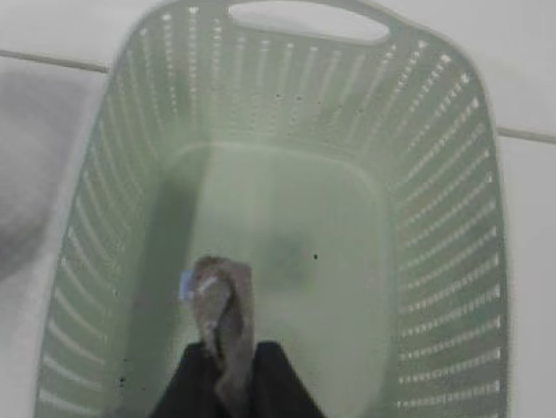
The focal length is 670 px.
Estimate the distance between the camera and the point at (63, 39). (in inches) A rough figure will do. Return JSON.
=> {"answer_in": 14}
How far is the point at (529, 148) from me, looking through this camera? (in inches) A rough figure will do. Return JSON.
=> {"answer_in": 15}
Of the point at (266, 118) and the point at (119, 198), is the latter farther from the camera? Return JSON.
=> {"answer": false}
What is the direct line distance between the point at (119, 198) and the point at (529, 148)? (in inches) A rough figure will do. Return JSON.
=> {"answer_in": 9}
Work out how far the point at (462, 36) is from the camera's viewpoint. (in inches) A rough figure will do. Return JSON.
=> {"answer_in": 16}
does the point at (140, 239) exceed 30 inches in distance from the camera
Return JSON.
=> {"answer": false}
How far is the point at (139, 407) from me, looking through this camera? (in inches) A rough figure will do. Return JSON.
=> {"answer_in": 11}
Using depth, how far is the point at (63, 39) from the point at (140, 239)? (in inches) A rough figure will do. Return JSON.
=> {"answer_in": 5}
